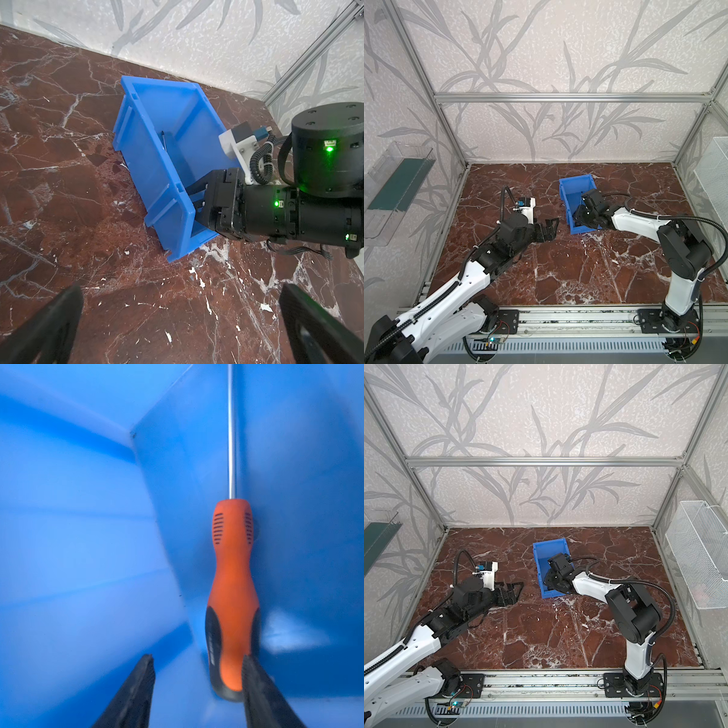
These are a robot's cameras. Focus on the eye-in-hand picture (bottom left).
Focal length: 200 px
Is the screwdriver seen at (233, 578) positioned to the left or right of the gripper in this frame?
right
remaining gripper advance to the screwdriver seen at (233, 578)?
approximately 2.6 cm
in gripper-cam coordinates, is the screwdriver seen at (233, 578) an up move or a down move?
up
